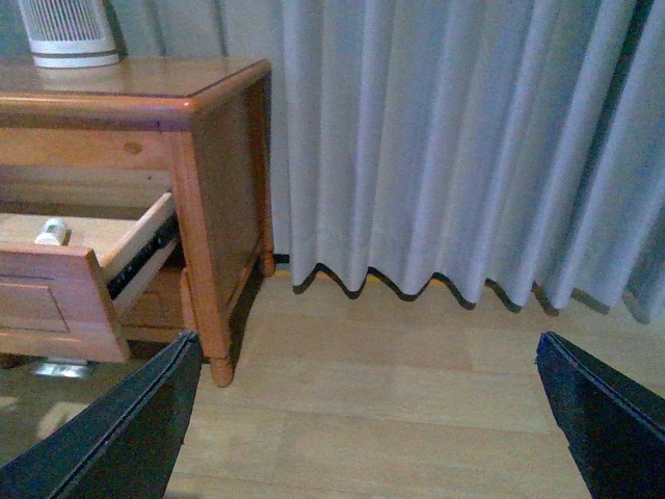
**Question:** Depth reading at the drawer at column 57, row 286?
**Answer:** 38.8 cm.

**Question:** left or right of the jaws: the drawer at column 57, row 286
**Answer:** Left.

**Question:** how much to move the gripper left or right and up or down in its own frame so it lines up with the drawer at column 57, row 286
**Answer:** 26.9 cm left; 15.1 cm down.

